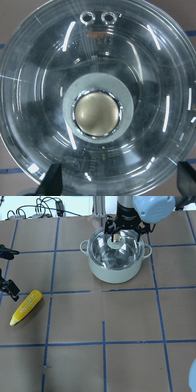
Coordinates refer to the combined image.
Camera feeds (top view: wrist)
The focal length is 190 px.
Input: What depth would a depth sensor at the camera report for the knob located at (97,114) (cm)?
Output: around 15.9 cm
Input: Estimate the camera's range to pixel (63,63). [cm]
Output: around 29.7 cm
Input: What is the Euclidean distance between pixel (133,108) and pixel (5,159) (cm)?
Output: around 30.7 cm
